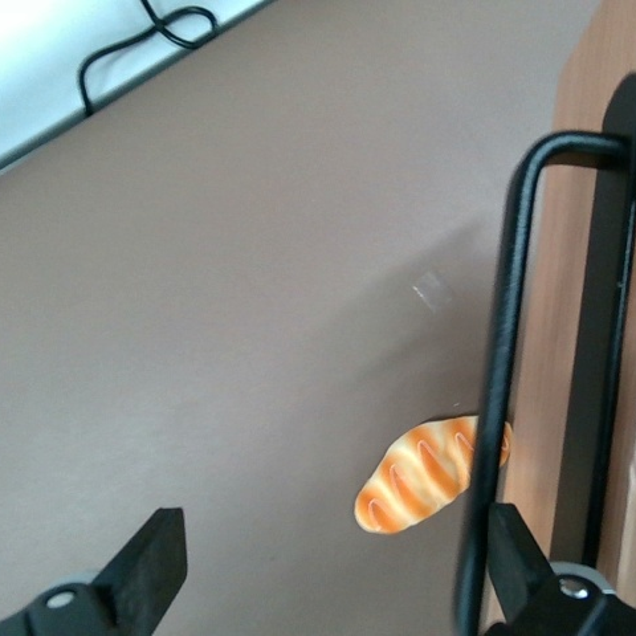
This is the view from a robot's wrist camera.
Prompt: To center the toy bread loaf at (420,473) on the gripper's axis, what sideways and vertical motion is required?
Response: Right by 0.053 metres, down by 0.105 metres.

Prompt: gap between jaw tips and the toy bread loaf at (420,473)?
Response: 0.257 metres.

